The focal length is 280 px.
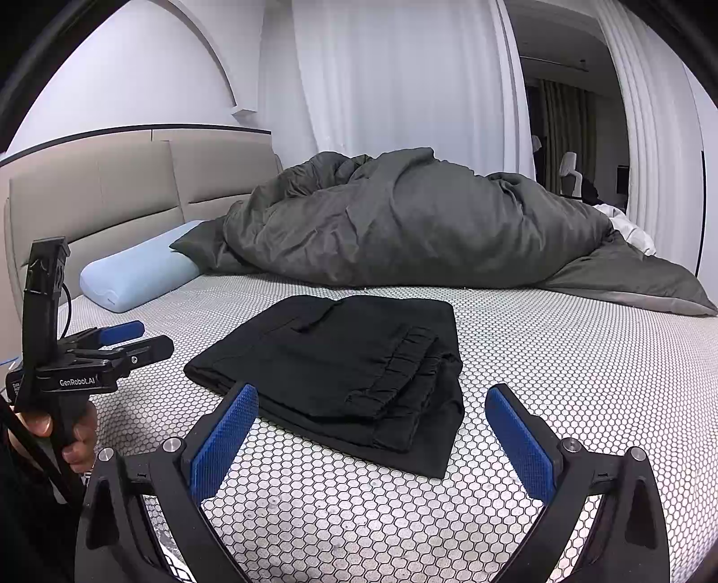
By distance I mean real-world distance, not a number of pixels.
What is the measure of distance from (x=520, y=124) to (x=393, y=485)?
8.036 ft

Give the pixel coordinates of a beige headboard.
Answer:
(134, 189)

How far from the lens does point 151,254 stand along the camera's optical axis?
26.40 inches

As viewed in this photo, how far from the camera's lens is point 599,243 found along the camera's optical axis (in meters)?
0.563

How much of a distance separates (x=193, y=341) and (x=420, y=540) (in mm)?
442

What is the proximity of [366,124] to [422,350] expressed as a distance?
2101 mm

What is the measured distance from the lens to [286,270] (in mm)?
699

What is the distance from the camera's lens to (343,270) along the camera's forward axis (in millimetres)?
651

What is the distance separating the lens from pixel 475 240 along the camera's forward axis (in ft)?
1.806

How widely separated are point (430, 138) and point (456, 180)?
1.570 meters

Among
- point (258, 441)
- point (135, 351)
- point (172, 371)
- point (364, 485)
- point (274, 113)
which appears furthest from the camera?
point (274, 113)

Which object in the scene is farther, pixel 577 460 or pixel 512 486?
pixel 512 486

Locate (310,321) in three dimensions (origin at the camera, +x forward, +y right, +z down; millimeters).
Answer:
(411, -88, 24)

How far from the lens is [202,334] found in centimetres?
42.8

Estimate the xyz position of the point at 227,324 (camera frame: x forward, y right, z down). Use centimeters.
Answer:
(46.3, -25.9, 3.6)

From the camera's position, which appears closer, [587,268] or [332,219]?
[587,268]

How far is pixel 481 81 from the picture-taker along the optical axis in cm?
149.2

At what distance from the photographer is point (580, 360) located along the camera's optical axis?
298mm
